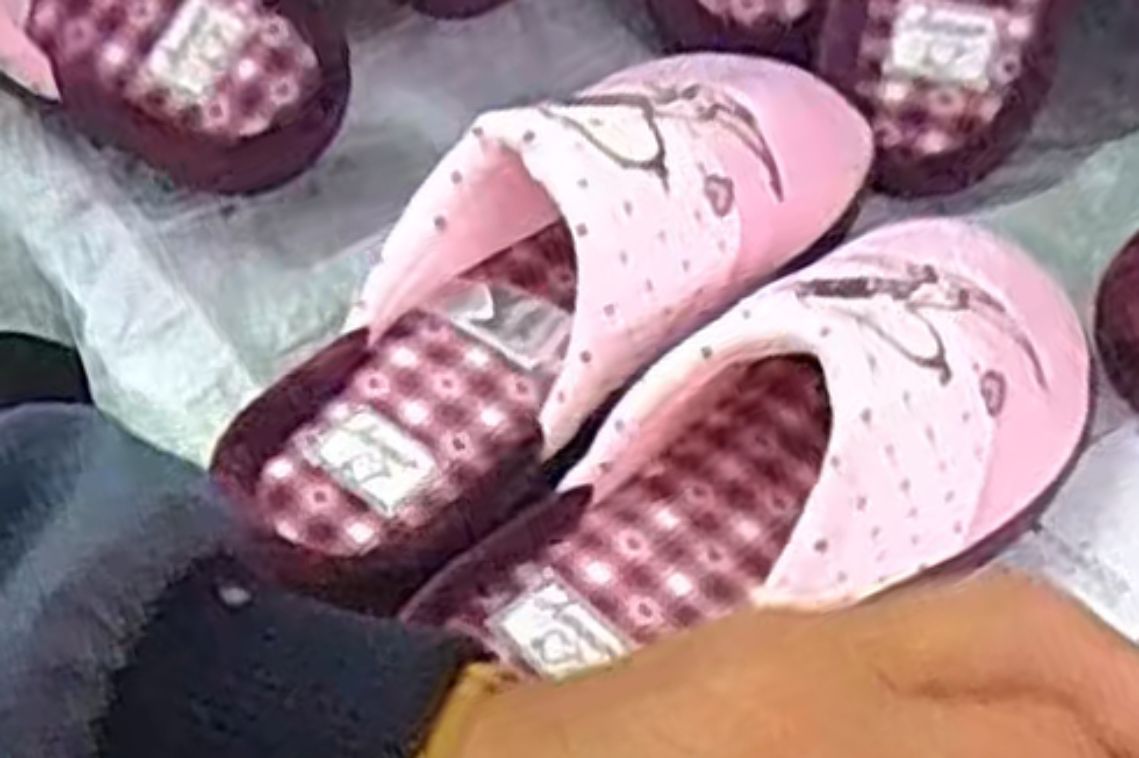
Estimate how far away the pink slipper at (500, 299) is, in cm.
48.2
